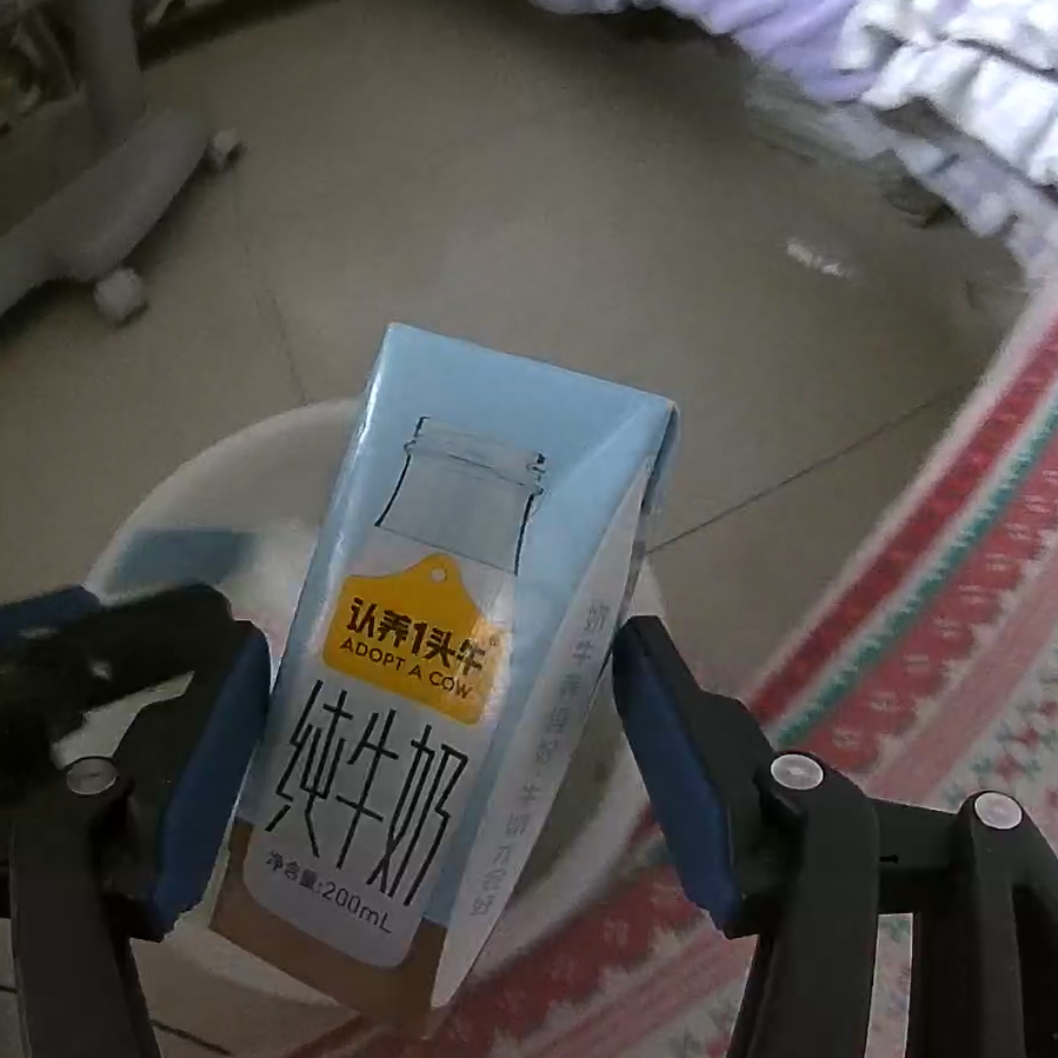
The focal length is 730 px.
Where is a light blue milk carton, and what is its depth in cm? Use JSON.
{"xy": [494, 490], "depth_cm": 10.3}
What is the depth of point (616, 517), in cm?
9.8
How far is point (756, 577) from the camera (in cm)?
49.0
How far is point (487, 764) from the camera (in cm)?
9.7
